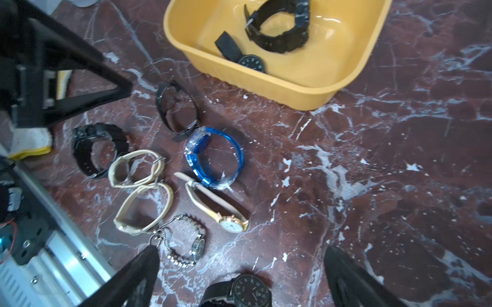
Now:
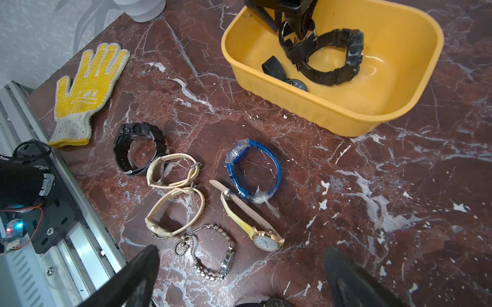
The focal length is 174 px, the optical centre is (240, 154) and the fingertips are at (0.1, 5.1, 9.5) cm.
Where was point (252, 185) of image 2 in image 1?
[218, 171]
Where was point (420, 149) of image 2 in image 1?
[377, 113]
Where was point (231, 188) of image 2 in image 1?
[196, 178]
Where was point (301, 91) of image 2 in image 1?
[251, 70]
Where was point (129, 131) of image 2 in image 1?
[83, 135]
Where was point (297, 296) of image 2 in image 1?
[265, 269]
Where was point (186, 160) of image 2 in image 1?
[150, 155]
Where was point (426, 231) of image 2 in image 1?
[381, 194]
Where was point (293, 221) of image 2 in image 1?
[258, 201]
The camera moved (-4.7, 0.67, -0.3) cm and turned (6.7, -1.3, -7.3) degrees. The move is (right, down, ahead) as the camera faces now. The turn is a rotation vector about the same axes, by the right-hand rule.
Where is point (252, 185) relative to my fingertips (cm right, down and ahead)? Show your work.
In image 1: (218, 171)
Lens distortion: small
Corrected for the turn = (218, 171) rotated by (-6.7, 1.3, 7.3) degrees = (218, 189)
Shift in x = 218 - 252 = -34 px
Pixels from centre = 218 - 240 = -22 px
Depth = (focal length * move right - pixels from centre * move ahead) / shift = (174 * (-4.7) - (-22) * (-0.3)) / (-34) = (-817.8 - 6.6) / (-34) = -824.4 / (-34) = 24.2 cm
Right of the camera: about 1.7 cm
Down from the camera: about 4.0 cm
Offset = (right, down, depth) - fingertips = (1.7, 4.0, 24.2) - (0.1, 5.1, 9.5) = (1.6, -1.1, 14.7) cm
Between the fingers? no
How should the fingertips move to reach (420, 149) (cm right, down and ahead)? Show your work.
In image 1: (377, 113)
Lens distortion: small
Corrected for the turn = (377, 113) rotated by (-6.7, 1.3, 7.3) degrees = (384, 151)
Shift in x = 384 - 420 = -36 px
Pixels from centre = 384 - 240 = 144 px
Depth = (focal length * move right - pixels from centre * move ahead) / shift = (174 * (-4.7) - 144 * (-0.3)) / (-36) = (-817.8 - (-43.2)) / (-36) = -774.6 / (-36) = 21.5 cm
Right of the camera = (x - centre x) * depth / focal length = (420 - 240) * 21.5 / 174 = 22.2 cm
Down from the camera = (y - centre y) * depth / focal length = (149 - 154) * 21.5 / 174 = -0.6 cm
Offset = (right, down, depth) - fingertips = (22.2, -0.6, 21.5) - (0.1, 5.1, 9.5) = (22.1, -5.7, 12.0) cm
Between the fingers? no
